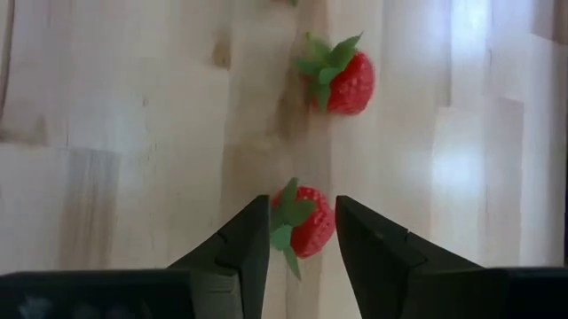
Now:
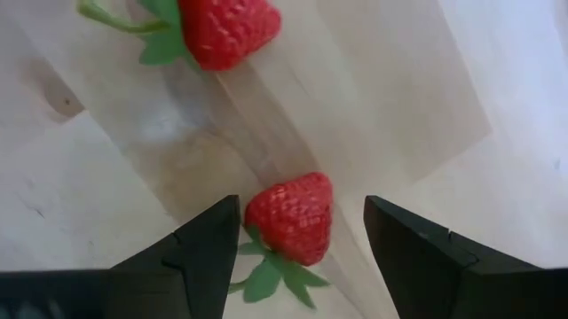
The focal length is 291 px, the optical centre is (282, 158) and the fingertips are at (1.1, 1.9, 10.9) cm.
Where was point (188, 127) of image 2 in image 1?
[275, 124]
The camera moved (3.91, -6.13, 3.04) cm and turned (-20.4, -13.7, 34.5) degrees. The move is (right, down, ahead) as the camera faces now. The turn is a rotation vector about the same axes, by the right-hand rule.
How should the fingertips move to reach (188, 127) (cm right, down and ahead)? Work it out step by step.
In image 1: (275, 124)
Lens distortion: small
Without the rotation = (275, 124) rotated by (20.4, 13.7, -34.5) degrees = (291, 4)
Parallax in y = 4 - 127 = -123 px
Pixels from centre = 4 - 158 = -154 px
Depth = (focal length * move down - pixels from centre * move ahead) / parallax = (291 * (-6.13) - (-154) * 3.04) / (-123) = (-1783.83 - (-468.16)) / (-123) = -1315.67 / (-123) = 10.7 cm
Right of the camera = (x - centre x) * depth / focal length = (188 - 282) * 10.7 / 291 = -3.5 cm
Down from the camera = (y - centre y) * depth / focal length = (127 - 158) * 10.7 / 291 = -1.1 cm
From the fingertips = (right, down, depth) - fingertips = (-3.5, -1.1, 10.7) - (1.1, 1.9, 10.9) = (-4.6, -3.0, -0.2) cm
Would the fingertips close on that exact spot? no
